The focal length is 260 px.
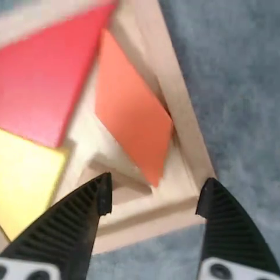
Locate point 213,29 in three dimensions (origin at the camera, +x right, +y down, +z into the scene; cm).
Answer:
(3.1, -4.7, 11.3)

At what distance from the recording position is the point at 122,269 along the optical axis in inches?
6.27

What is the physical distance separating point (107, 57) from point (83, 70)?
0.01 metres

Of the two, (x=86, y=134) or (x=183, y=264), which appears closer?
(x=86, y=134)

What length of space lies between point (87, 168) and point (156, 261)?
0.07m

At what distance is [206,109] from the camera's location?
0.12 metres

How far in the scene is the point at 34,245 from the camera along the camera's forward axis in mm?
80

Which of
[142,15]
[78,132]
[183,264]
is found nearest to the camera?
[142,15]

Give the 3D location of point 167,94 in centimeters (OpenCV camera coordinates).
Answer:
(1.2, -2.0, 11.3)

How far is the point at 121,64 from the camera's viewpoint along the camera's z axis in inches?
4.34

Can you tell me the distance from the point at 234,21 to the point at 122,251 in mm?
133

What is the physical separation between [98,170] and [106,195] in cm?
2.0

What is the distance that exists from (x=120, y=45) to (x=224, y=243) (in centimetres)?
8.7

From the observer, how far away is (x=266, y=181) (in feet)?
0.44

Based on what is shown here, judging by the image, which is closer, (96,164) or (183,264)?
(96,164)

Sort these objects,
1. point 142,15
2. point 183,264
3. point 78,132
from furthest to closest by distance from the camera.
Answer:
1. point 183,264
2. point 78,132
3. point 142,15

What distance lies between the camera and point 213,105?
0.12 metres

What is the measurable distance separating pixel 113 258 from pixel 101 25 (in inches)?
5.01

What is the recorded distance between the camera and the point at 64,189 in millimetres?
138

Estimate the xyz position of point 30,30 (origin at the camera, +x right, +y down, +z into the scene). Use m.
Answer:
(-0.045, -0.045, 0.106)

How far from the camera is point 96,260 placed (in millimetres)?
158

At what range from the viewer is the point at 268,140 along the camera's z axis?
0.419ft

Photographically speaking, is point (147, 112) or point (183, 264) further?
point (183, 264)
